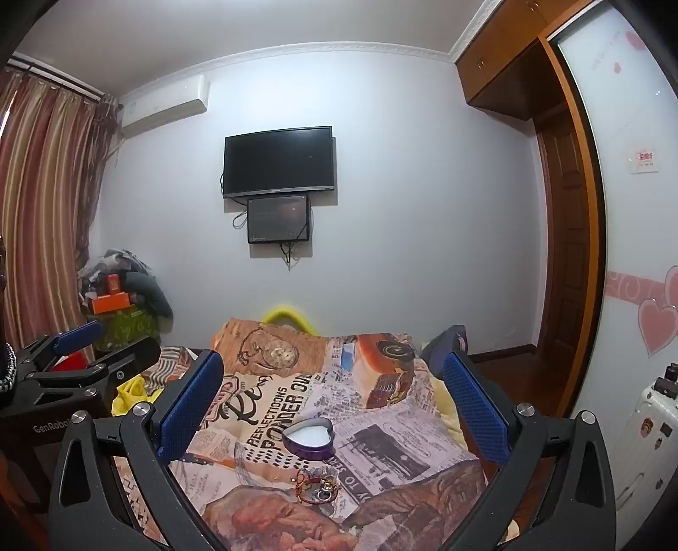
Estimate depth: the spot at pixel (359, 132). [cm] roughly 156.2 centimeters
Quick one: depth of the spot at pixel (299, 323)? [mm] roughly 1715 millimeters
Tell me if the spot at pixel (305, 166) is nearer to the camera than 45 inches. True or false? false
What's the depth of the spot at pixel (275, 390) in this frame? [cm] roughly 60.5 centimeters
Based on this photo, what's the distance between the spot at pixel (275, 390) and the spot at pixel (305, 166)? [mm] roughly 1356 millimeters
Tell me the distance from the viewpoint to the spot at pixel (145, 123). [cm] roughly 148.3 centimeters
